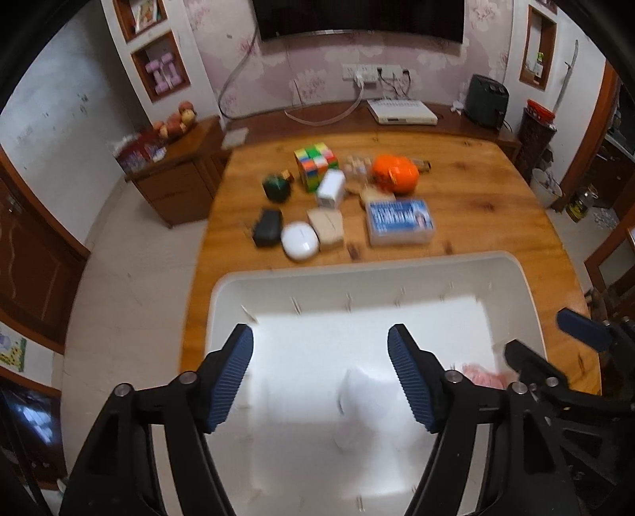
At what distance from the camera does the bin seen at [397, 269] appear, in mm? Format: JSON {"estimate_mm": 217}
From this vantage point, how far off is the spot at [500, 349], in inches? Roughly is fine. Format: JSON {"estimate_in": 8}
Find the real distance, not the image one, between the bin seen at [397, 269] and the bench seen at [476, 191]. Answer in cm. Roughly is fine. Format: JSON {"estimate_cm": 29}
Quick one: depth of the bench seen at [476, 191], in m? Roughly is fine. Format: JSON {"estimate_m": 0.36}
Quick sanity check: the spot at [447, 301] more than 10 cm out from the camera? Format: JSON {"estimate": true}
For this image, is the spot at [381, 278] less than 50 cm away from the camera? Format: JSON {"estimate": true}
